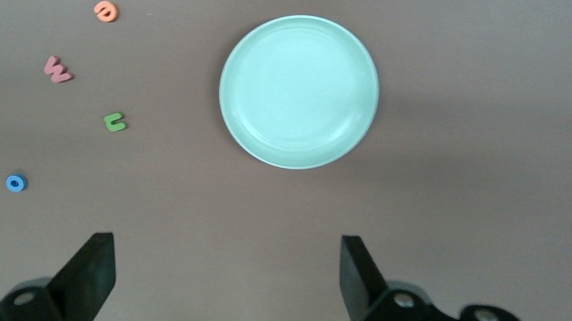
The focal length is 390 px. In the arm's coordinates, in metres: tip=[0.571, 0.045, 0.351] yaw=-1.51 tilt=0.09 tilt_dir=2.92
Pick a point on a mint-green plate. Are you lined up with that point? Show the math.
Mint-green plate: pixel (298, 92)
Going straight down, the gripper lands at: (252, 95)
Offset right in the picture ≈ 0.061 m
Offset up in the picture ≈ 0.002 m
Picture right, in the arm's axes = (cos(yaw), sin(yaw)) = (cos(-1.51), sin(-1.51)) = (0.061, -0.998)
Picture up, in the arm's axes = (-sin(yaw), cos(yaw)) = (0.998, 0.061)
Move = offset right * picture right + offset up * picture up = 0.061 * (0.061, -0.998) + 0.002 * (0.998, 0.061) = (0.006, -0.061) m
Goal = tip + move = (0.571, 0.045) + (0.006, -0.061) = (0.577, -0.016) m
Length of the move = sqrt(0.006^2 + (-0.061)^2) = 0.061 m
Lined up (within 0.02 m)? 0.061 >= 0.02, so no
